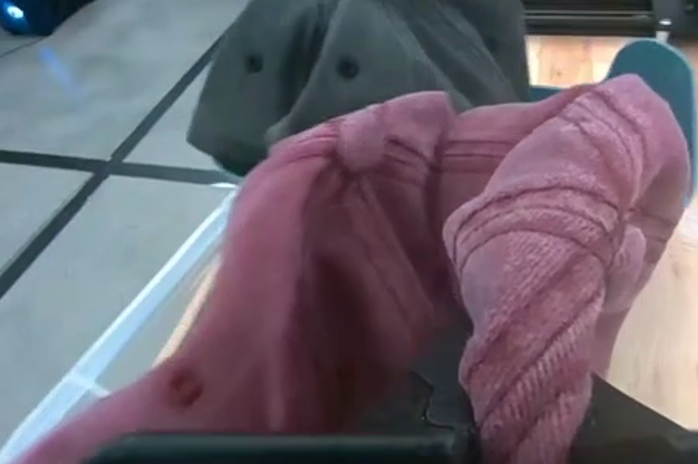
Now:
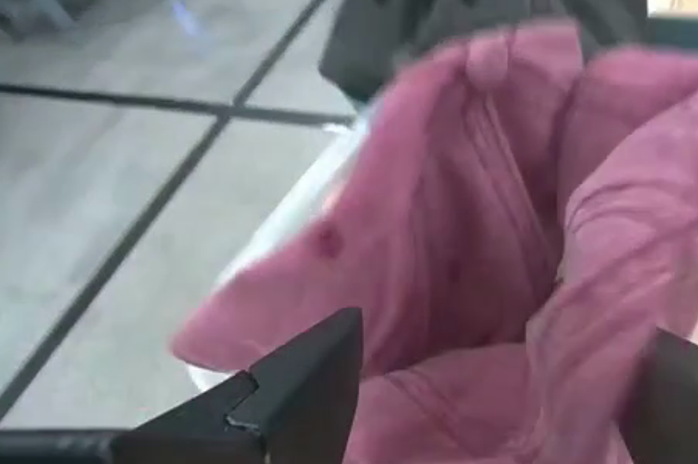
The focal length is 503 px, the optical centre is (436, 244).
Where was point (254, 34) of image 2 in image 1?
[137, 87]
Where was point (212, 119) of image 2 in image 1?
[86, 176]
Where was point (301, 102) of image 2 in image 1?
[190, 159]
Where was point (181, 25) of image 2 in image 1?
[51, 74]
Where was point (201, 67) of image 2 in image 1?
[74, 120]
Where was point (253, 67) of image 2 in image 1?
[135, 121]
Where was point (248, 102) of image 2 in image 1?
[128, 159]
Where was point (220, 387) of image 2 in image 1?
on the gripper
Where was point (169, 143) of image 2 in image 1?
[31, 202]
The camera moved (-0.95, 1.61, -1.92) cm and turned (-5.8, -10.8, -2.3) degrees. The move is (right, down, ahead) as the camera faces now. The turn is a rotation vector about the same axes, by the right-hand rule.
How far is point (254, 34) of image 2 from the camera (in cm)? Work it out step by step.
Same point in image 1: (137, 87)
Lens distortion: small
Corrected for the turn = (137, 87) rotated by (5.8, 10.8, 2.3) degrees = (252, 36)
Disparity in x = 252 - 254 = -2 px, too small to triangulate
Depth ~ 244.7 cm
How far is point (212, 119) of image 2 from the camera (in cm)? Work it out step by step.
Same point in image 1: (86, 176)
Lens distortion: small
Corrected for the turn = (86, 176) rotated by (5.8, 10.8, 2.3) degrees = (210, 122)
Disparity in y = 122 - 119 = 3 px, too small to triangulate
Depth ~ 210.3 cm
